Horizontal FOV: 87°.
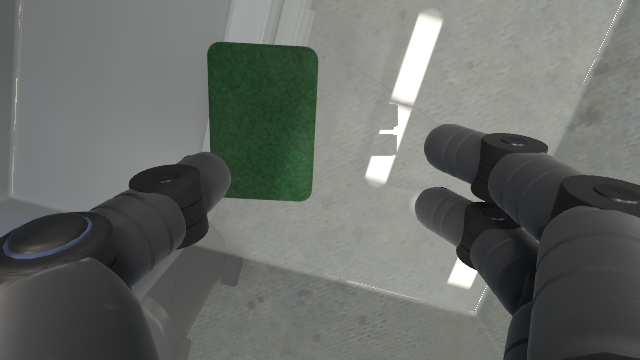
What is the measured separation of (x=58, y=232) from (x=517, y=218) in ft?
0.419

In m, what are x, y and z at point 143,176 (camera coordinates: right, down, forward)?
(-0.064, -0.001, 0.123)

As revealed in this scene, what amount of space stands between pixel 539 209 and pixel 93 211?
12.8 centimetres

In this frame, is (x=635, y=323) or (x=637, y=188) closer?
(x=635, y=323)

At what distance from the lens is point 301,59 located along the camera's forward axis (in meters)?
0.196

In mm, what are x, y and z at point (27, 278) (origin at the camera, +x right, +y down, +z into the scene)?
(-62, 21, 72)

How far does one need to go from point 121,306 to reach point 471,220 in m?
0.118

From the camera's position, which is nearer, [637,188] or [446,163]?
[637,188]

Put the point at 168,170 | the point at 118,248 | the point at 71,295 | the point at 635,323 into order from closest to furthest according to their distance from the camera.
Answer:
1. the point at 635,323
2. the point at 71,295
3. the point at 118,248
4. the point at 168,170

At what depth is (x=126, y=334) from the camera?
0.211ft

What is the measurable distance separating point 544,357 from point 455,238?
0.091m

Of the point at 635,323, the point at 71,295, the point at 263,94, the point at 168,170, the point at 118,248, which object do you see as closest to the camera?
the point at 635,323

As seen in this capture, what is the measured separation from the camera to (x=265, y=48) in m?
0.194

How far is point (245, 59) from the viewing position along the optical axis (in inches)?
7.71

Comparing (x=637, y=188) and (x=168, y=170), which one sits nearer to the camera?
(x=637, y=188)

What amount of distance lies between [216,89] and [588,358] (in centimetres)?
19.9

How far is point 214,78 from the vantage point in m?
0.199

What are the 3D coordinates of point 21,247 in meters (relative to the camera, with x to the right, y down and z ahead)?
(-0.069, 0.016, 0.079)

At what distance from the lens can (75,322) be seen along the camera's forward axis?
6.2 centimetres

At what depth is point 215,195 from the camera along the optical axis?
0.137m

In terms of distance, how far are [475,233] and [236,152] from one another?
0.143 metres

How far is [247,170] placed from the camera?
21.3 cm

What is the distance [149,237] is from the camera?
102 mm
